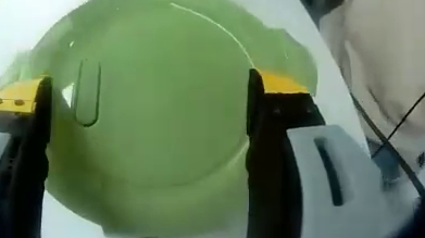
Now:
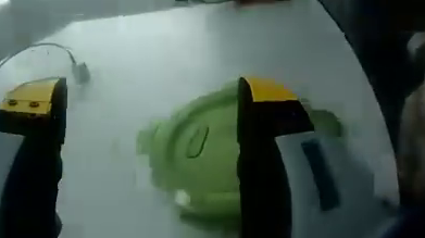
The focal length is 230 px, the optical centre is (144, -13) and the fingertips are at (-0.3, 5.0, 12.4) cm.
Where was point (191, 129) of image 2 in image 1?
[72, 68]
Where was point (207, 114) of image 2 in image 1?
[88, 42]
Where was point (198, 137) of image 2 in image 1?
[84, 86]
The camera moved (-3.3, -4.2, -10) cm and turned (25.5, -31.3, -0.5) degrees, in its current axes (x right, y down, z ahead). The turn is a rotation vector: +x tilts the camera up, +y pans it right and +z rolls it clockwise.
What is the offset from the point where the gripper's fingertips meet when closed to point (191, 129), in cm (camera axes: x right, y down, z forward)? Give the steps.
Match in image 1: (72, 68)
Lens distortion: too large to triangulate
Depth: about 20.9 cm
Right of the camera: about 5.1 cm
Down from the camera: about 15.3 cm
From the fingertips = (right, down, depth) - fingertips = (5.1, 15.3, 20.9) - (-0.3, 5.0, 12.4) = (5.4, 10.3, 8.5) cm
Between the fingers? no
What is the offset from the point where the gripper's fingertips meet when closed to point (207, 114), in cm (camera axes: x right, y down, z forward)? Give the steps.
Match in image 1: (88, 42)
Lens distortion: too large to triangulate
Depth: about 22.4 cm
Right of the camera: about 7.1 cm
Down from the camera: about 14.3 cm
From the fingertips = (right, down, depth) - fingertips = (7.1, 14.3, 22.4) - (-0.3, 5.0, 12.4) = (7.4, 9.3, 10.0) cm
Between the fingers? no
